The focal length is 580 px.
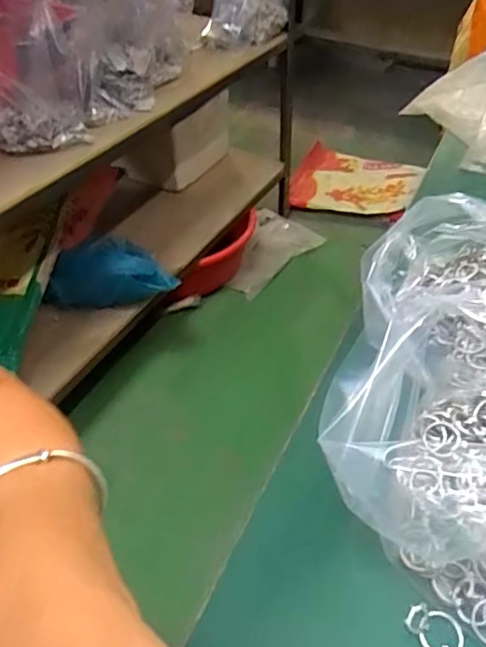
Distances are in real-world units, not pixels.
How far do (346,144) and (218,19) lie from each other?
932 mm

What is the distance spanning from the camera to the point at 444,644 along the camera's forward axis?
307 millimetres

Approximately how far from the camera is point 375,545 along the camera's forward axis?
0.341 m

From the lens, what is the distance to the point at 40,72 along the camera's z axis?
96.5 cm

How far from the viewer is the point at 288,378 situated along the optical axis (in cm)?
143.7

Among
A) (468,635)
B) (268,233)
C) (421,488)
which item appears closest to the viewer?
(468,635)

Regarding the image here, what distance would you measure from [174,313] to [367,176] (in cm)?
91.0

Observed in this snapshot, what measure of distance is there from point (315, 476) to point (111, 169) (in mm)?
1241

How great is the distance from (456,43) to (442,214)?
133.9 centimetres

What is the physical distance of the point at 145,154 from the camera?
1.526 m

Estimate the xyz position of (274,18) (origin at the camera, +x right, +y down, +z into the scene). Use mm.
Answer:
(77, -750, 1365)

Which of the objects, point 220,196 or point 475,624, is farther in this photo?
point 220,196

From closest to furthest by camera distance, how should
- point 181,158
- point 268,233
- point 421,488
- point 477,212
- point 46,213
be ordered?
point 421,488
point 477,212
point 46,213
point 181,158
point 268,233

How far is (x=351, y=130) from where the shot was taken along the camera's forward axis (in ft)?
7.233

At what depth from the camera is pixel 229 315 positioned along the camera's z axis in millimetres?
1551

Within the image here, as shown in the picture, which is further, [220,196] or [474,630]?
[220,196]

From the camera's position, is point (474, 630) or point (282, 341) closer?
point (474, 630)

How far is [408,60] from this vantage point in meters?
2.534

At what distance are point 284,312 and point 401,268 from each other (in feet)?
3.681

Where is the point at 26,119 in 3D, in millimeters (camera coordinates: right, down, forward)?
(-361, -342, 969)

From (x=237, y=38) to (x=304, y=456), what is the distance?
127.9cm

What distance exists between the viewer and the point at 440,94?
823mm

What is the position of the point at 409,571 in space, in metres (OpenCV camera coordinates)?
(0.093, 0.137, 0.331)
